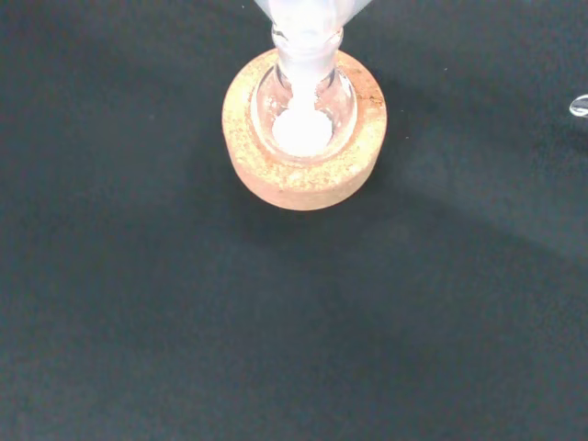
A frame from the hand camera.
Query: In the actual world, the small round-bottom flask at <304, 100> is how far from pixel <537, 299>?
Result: Measured point to point, the small round-bottom flask at <304, 100> and pixel <537, 299> are 14.6 centimeters apart.
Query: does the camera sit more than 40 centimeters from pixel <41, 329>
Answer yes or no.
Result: no
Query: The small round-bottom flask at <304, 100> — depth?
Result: The camera sees the small round-bottom flask at <304, 100> at a depth of 24.2 centimeters.
